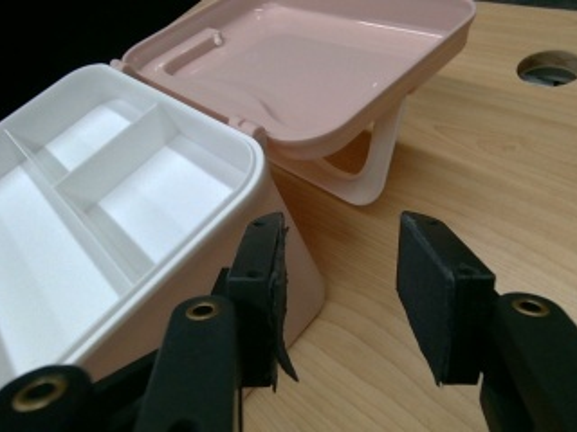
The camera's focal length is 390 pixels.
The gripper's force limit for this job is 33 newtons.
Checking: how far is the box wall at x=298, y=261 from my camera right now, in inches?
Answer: 8.6
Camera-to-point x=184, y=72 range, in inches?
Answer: 12.4
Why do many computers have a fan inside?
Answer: A fan moves air through the computer to keep its parts from overheating.
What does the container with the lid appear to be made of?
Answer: It appears to be made of plastic.
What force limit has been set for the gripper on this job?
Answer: The gripper's force limit is set to 33 newtons.
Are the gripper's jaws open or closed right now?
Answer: The gripper is open, with a gap between its two black fingers.
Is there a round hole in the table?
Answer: Yes, there is.
